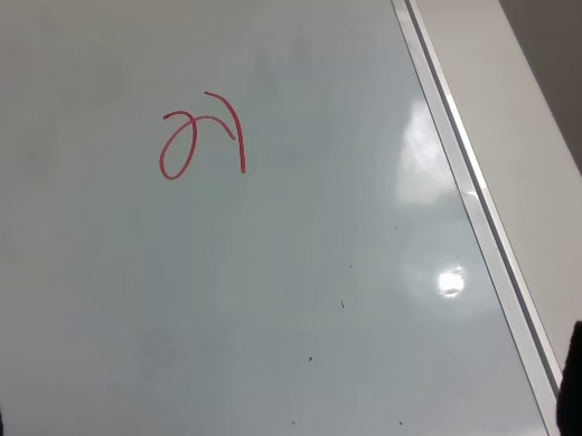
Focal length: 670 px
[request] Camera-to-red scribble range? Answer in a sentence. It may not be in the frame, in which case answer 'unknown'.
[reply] It's about 0.457 m away.
